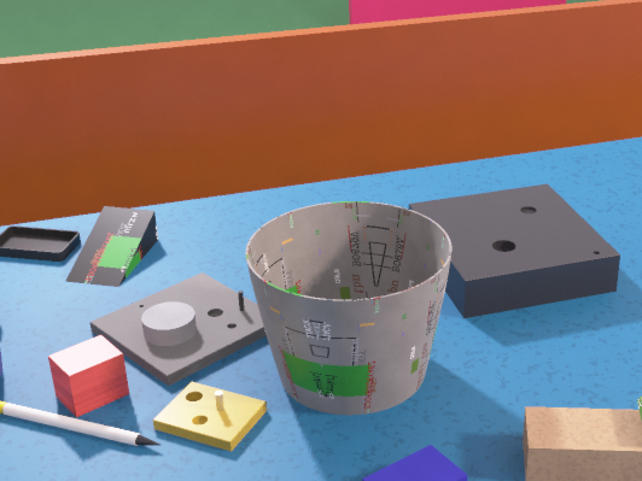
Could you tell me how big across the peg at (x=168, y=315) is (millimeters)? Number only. 43
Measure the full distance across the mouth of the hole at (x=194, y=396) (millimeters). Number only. 13
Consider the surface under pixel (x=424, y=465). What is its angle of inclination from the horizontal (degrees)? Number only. 0
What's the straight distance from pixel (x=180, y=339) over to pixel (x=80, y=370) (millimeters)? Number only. 99
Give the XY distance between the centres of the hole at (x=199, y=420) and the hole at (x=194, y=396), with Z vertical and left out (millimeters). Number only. 30
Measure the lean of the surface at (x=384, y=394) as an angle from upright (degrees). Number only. 11
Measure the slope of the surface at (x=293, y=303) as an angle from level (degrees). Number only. 83
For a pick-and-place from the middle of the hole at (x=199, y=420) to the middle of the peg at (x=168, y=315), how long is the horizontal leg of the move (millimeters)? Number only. 124
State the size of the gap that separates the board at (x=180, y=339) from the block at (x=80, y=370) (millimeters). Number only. 24
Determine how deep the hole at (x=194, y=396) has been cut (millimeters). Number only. 8
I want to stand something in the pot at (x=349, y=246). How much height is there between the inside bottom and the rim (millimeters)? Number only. 105
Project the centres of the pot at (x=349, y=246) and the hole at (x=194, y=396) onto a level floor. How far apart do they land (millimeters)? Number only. 127
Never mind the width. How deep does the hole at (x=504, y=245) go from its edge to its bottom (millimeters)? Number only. 8
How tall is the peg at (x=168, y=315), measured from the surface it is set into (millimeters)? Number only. 16
